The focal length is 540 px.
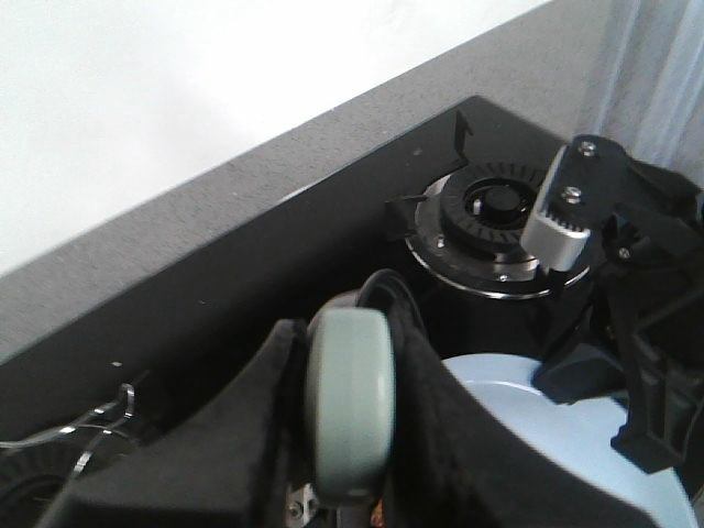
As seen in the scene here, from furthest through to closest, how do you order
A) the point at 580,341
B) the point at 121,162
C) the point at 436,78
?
the point at 436,78
the point at 121,162
the point at 580,341

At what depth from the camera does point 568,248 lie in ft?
0.714

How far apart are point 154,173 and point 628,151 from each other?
19.84 inches

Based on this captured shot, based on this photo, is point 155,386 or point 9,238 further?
point 9,238

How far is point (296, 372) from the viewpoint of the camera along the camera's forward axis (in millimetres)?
105

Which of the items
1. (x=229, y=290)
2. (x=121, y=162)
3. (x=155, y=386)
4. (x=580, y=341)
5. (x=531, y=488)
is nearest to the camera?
(x=531, y=488)

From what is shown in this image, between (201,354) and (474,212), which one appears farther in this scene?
(474,212)

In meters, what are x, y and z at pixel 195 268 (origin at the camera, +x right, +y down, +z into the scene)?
(-0.148, 0.028, 0.508)

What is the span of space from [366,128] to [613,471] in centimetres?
44.6

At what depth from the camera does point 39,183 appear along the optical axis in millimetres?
493

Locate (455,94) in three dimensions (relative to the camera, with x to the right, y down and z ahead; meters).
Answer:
(0.130, -0.184, 0.682)

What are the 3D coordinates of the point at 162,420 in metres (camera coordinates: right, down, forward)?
(-0.140, 0.133, 0.400)

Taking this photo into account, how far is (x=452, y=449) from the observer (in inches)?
2.84

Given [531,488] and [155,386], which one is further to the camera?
[155,386]

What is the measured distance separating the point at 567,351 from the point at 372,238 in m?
0.254

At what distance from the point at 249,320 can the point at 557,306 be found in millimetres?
258

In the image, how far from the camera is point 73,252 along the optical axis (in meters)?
0.536

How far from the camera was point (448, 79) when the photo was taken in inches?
27.79

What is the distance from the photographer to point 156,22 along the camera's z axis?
477mm

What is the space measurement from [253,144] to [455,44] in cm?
33.4

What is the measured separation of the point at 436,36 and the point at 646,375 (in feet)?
1.963

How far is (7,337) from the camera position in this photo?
47.3 cm

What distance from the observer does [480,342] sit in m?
0.428
